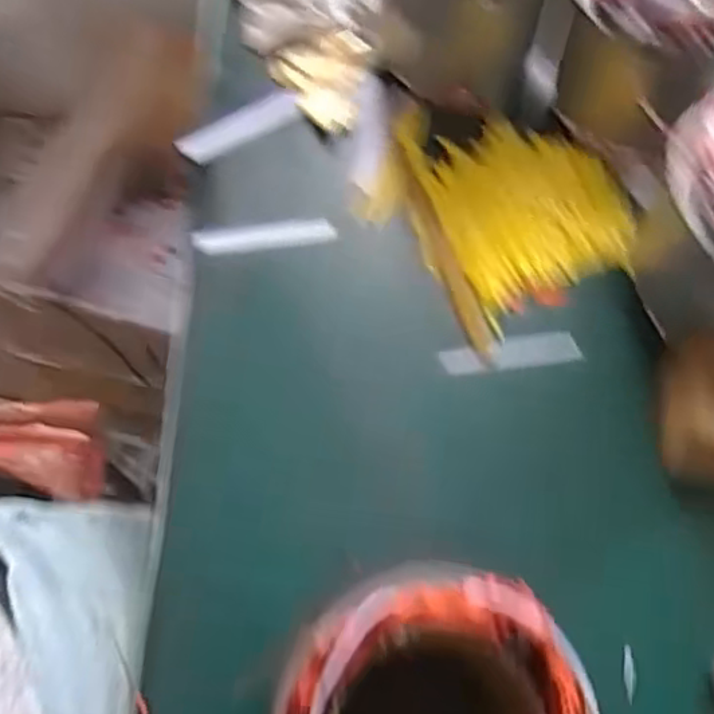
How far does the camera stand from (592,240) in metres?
0.644

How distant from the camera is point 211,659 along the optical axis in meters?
0.763

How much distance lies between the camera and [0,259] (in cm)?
105.3

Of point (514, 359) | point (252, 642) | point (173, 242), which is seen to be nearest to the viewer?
point (514, 359)

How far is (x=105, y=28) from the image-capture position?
1.321 m

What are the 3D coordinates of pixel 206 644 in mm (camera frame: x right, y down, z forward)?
(-143, 276, 772)

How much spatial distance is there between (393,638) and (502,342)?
28.5cm

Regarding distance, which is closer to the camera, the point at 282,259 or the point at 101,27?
the point at 282,259

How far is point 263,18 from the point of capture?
0.729 m

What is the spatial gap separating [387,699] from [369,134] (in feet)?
1.512

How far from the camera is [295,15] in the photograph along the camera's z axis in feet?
2.381

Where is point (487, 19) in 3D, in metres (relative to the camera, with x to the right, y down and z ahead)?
(0.116, -0.295, 0.695)

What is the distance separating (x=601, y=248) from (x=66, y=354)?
653 mm

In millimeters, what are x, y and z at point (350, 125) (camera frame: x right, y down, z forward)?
(-4, -199, 692)

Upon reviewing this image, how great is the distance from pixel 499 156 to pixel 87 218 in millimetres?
812

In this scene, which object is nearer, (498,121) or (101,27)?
(498,121)

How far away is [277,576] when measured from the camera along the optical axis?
2.594ft

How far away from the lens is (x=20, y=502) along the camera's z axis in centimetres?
54.3

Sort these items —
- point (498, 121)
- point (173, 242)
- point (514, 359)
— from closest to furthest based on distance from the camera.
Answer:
1. point (514, 359)
2. point (498, 121)
3. point (173, 242)

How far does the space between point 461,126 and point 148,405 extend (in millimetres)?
671

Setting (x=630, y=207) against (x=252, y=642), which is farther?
(x=252, y=642)

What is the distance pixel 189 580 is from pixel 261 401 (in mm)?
191

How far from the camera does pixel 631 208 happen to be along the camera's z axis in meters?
0.670
